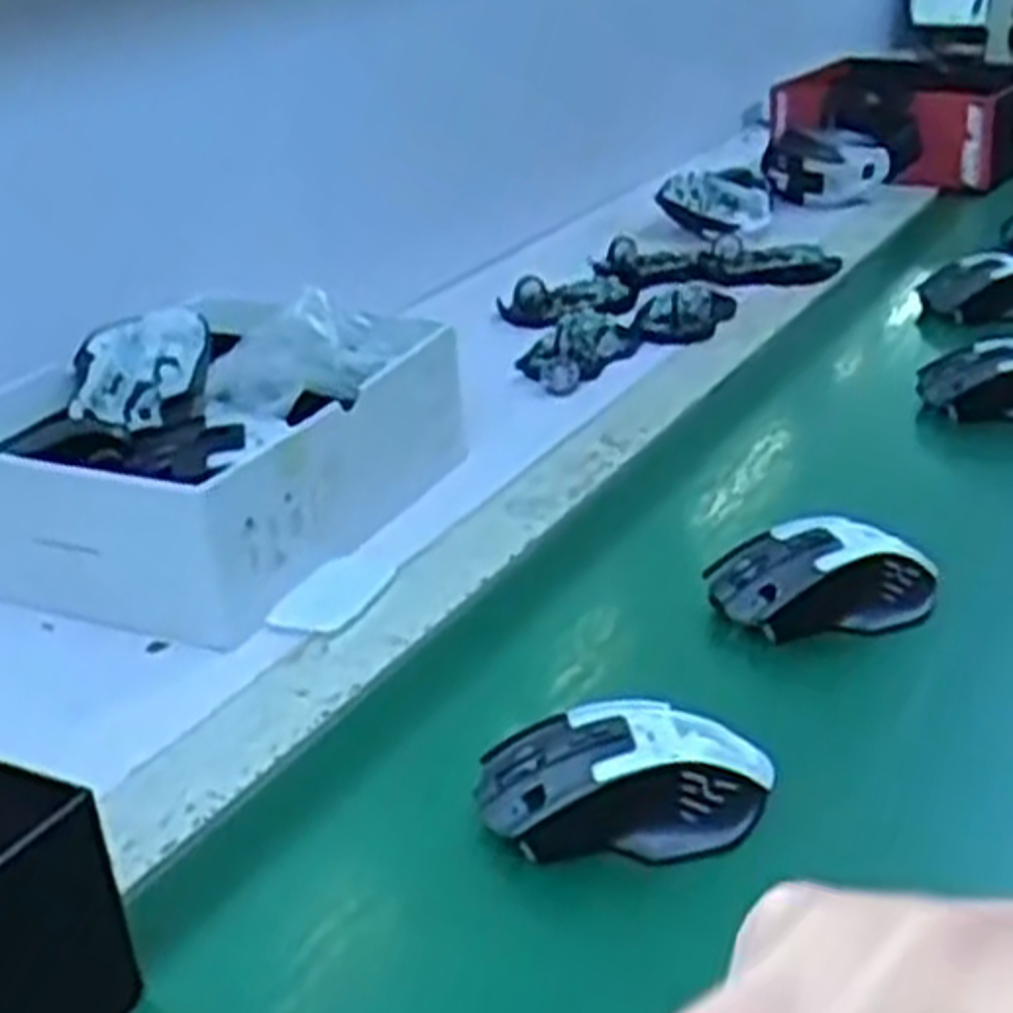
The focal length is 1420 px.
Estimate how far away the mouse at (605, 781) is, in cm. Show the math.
Opposite edges: (477, 779), (776, 783)
True span ≈ 11.5 cm
Apparent span = sqrt((776 - 477)^2 + (783 - 779)^2) = 299 px
Depth = focal length * true span / apparent span = 1420 * 11.5 / 299 = 54.6 cm
